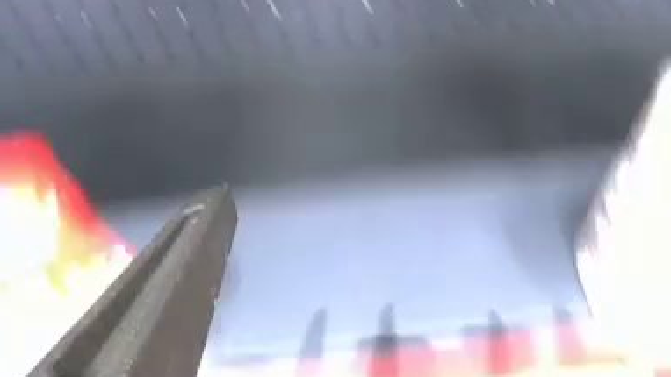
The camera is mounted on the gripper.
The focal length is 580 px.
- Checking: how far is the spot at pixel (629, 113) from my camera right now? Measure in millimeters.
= 424
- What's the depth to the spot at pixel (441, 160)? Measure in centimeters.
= 42.1
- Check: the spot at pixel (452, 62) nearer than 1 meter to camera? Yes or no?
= Yes.
